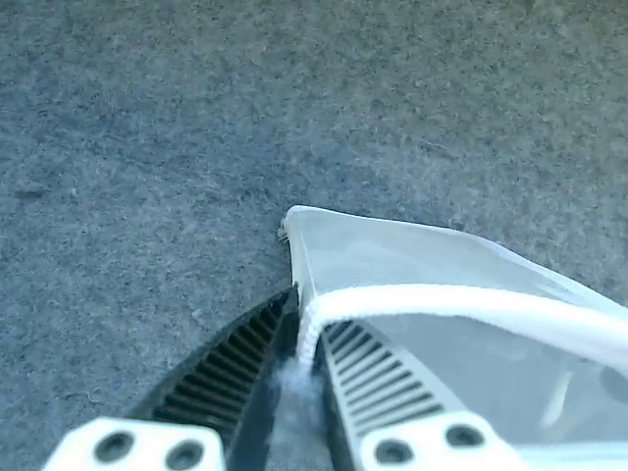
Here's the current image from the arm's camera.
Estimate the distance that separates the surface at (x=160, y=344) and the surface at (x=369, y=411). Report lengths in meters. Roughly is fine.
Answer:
0.24
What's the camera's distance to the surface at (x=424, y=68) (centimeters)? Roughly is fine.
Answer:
32
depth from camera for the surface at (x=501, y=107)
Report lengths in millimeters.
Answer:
322
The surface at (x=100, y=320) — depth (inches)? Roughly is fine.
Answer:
11
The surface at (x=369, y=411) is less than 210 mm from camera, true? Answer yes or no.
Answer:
yes
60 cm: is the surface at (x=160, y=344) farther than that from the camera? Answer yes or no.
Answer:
no
